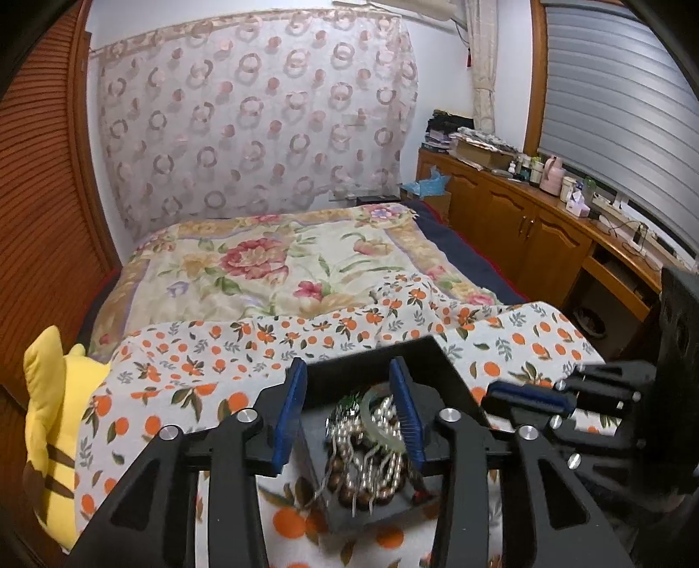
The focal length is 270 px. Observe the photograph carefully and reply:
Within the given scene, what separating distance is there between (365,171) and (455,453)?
6.835 ft

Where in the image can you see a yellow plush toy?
(52, 419)

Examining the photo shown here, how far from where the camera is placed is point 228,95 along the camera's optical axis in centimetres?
123.8

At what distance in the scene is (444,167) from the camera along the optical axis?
171.5 cm

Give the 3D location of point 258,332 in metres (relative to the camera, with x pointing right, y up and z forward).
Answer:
(-0.217, -0.083, 0.615)

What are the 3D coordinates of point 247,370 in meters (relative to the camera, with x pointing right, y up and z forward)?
(-0.210, -0.151, 0.513)

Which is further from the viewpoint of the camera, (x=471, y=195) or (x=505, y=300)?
(x=471, y=195)

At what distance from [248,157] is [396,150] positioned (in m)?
1.10

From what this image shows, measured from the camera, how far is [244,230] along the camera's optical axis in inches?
43.29

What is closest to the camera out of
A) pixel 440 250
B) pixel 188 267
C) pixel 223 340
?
pixel 223 340

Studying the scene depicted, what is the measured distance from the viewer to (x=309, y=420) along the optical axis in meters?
0.21

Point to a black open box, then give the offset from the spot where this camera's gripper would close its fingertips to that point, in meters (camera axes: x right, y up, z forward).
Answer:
[441, 362], offset (0.078, -0.020, 0.082)

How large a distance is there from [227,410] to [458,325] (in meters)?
0.54

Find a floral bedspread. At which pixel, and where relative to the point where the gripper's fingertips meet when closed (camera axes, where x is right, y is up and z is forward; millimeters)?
(271, 266), offset (-268, 141, 767)

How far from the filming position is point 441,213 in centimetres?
173.8

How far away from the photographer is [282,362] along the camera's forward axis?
0.56 metres

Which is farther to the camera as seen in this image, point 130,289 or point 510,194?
point 510,194

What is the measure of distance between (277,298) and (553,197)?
158.0 cm

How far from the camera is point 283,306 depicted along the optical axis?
73.1 centimetres

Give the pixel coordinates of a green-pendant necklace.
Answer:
[344,406]

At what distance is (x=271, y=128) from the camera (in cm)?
149.0

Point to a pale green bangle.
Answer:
(368, 421)
